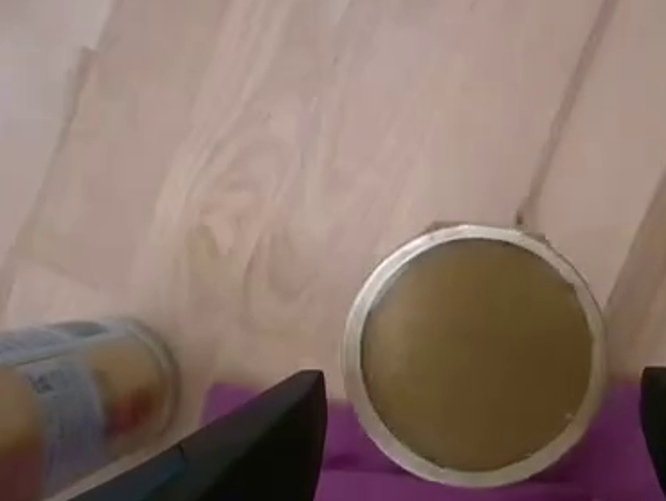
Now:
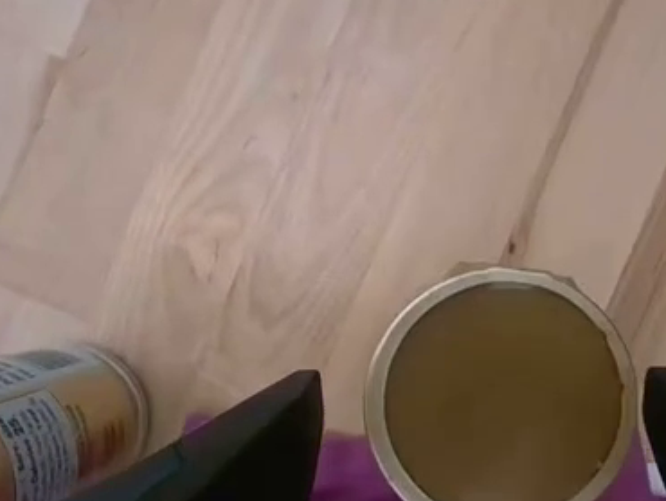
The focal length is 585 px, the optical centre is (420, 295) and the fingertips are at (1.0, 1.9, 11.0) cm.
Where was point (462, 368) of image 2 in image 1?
[435, 322]
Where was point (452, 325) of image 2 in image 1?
[426, 281]
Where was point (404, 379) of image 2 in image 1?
[379, 332]
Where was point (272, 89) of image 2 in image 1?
[284, 72]
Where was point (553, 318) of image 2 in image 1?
[524, 274]
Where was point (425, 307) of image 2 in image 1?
[398, 263]
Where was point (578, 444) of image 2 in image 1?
[550, 396]
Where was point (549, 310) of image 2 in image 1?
[520, 266]
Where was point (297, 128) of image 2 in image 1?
[309, 110]
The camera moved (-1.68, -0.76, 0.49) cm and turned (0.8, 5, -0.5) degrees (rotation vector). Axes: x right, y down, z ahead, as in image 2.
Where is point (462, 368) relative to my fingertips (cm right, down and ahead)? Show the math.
Match in image 1: (435, 322)
Lens distortion: small
Corrected for the turn = (435, 322) rotated by (-0.8, -5, 0.5) degrees = (384, 330)
Shift in x = 384 - 462 = -78 px
Pixels from centre = 384 - 420 = -36 px
Depth = (focal length * move right - pixels from centre * move ahead) / shift = (585 * (-1.68) - (-36) * 0.49) / (-78) = (-982.8 - (-17.64)) / (-78) = -965.16 / (-78) = 12.4 cm
Right of the camera = (x - centre x) * depth / focal length = (462 - 420) * 12.4 / 585 = 0.9 cm
Down from the camera = (y - centre y) * depth / focal length = (368 - 295) * 12.4 / 585 = 1.5 cm
From the fingertips = (right, down, depth) - fingertips = (0.9, 1.5, 12.4) - (1.0, 1.9, 11.0) = (-0.1, -0.4, 1.4) cm
If I closed now, would that point be between the fingertips? maybe
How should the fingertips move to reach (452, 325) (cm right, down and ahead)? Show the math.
Match in image 1: (426, 281)
Lens distortion: small
Corrected for the turn = (426, 281) rotated by (-0.8, -5, 0.5) degrees = (375, 289)
Shift in x = 375 - 452 = -77 px
Pixels from centre = 375 - 420 = -45 px
Depth = (focal length * move right - pixels from centre * move ahead) / shift = (585 * (-1.68) - (-45) * 0.49) / (-77) = (-982.8 - (-22.05)) / (-77) = -960.75 / (-77) = 12.5 cm
Right of the camera = (x - centre x) * depth / focal length = (452 - 420) * 12.5 / 585 = 0.7 cm
Down from the camera = (y - centre y) * depth / focal length = (325 - 295) * 12.5 / 585 = 0.6 cm
From the fingertips = (right, down, depth) - fingertips = (0.7, 0.6, 12.5) - (1.0, 1.9, 11.0) = (-0.3, -1.3, 1.5) cm
If I closed now, would that point be between the fingertips? no
